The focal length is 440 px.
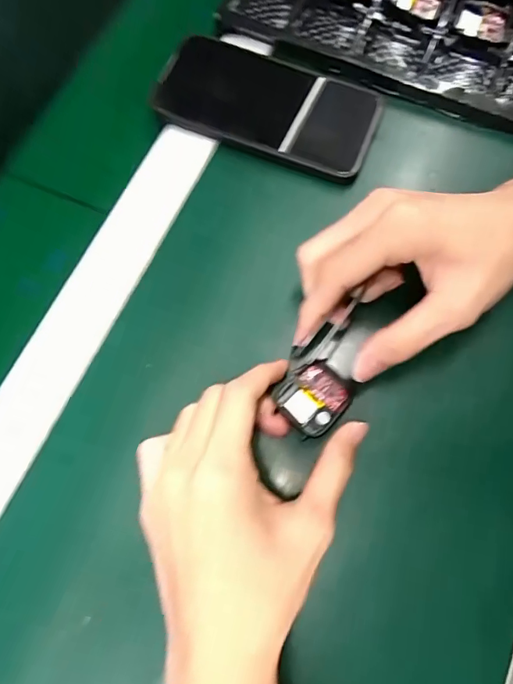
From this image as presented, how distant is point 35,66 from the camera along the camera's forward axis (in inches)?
37.25

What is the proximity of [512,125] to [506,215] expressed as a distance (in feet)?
0.41

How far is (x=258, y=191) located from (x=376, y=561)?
0.944 ft

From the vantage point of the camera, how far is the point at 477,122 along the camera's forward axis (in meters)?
0.31

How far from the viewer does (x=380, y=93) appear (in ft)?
1.07

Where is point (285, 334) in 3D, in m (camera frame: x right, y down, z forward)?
(0.029, -0.006, 0.408)

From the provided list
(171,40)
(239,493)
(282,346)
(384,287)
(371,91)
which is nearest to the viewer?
(239,493)

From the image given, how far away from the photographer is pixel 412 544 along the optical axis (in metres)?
0.31

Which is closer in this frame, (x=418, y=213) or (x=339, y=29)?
(x=418, y=213)

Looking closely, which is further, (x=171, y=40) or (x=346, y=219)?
(x=171, y=40)

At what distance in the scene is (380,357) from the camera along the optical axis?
0.787 ft

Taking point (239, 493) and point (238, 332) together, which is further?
point (238, 332)

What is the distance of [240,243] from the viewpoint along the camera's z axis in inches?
14.81

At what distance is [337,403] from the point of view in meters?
0.27

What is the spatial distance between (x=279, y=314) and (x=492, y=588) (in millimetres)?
265

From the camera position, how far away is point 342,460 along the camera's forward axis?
0.24 meters

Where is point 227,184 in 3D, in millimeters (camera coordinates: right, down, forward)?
(-20, -122, 344)

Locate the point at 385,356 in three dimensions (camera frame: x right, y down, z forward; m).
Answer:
(0.074, 0.009, 0.239)

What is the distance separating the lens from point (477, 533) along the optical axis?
29.6 cm

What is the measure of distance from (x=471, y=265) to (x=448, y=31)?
0.763ft

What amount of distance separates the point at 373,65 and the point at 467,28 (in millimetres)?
88

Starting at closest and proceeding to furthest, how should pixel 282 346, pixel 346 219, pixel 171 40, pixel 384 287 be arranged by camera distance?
pixel 346 219 < pixel 384 287 < pixel 282 346 < pixel 171 40

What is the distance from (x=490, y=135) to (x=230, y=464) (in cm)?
30.7
